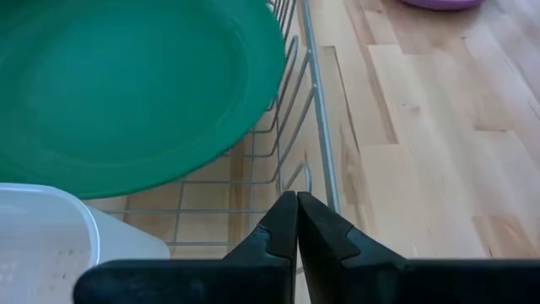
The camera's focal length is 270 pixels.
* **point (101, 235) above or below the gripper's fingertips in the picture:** below
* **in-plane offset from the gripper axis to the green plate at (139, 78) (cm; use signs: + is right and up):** [-12.1, 3.7]
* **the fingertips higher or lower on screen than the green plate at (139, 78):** lower
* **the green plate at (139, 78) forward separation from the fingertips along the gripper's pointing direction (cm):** 13.7
